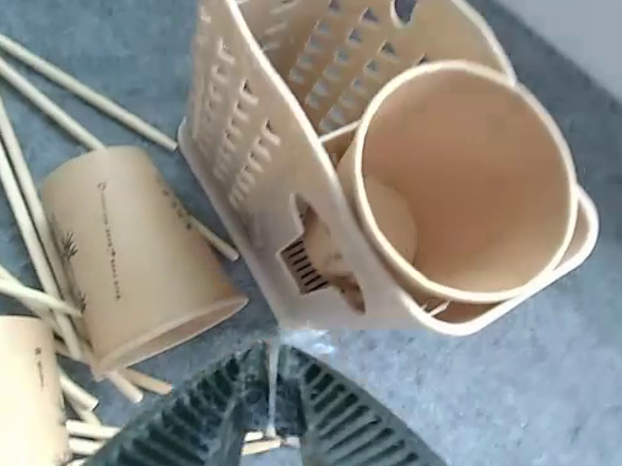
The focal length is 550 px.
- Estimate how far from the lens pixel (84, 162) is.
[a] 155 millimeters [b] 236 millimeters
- [b]
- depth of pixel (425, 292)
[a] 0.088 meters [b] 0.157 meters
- [b]
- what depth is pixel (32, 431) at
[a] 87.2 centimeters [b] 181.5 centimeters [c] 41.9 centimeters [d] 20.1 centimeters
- [d]
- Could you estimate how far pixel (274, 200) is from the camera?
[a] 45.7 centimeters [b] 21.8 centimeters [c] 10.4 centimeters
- [b]
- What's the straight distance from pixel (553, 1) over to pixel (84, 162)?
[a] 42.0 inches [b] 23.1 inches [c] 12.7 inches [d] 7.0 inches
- [c]
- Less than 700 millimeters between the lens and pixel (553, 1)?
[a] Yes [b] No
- [a]
